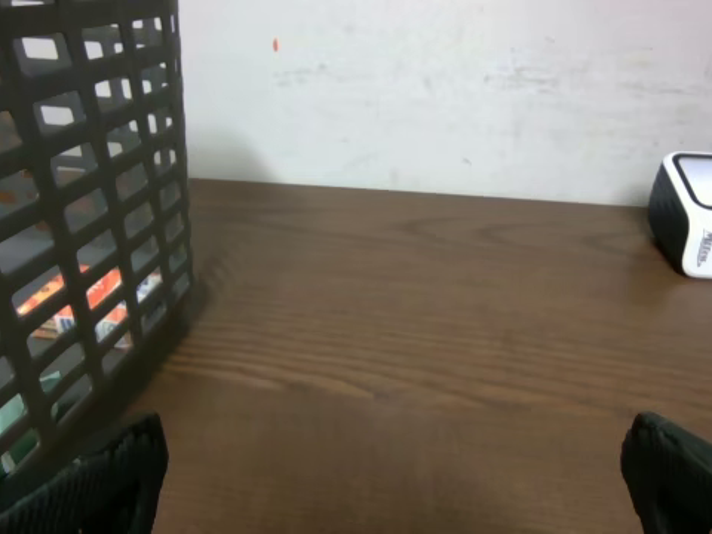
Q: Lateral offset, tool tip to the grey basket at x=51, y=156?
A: 14.8 centimetres left.
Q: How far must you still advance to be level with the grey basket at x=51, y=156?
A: 13.6 centimetres.
